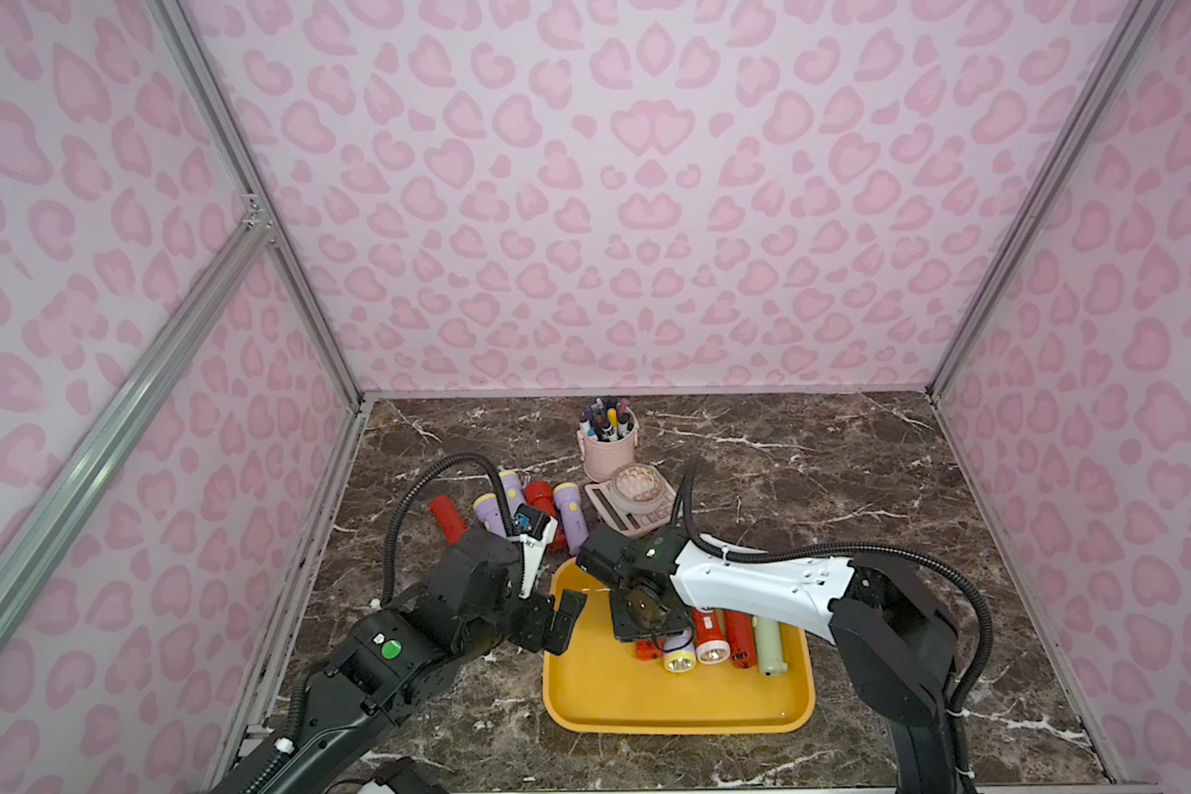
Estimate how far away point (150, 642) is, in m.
0.752
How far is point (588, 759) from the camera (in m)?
0.807
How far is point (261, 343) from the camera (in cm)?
98.0
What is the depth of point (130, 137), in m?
0.724
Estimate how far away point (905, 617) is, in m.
0.534
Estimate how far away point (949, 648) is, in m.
0.523
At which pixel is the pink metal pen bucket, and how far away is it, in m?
(605, 463), 1.074 m
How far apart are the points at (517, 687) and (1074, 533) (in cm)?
86.0
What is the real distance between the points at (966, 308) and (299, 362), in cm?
121.1
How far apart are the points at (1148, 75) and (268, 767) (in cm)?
121.0
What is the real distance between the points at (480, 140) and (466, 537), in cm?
63.1
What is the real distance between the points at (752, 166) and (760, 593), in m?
0.676
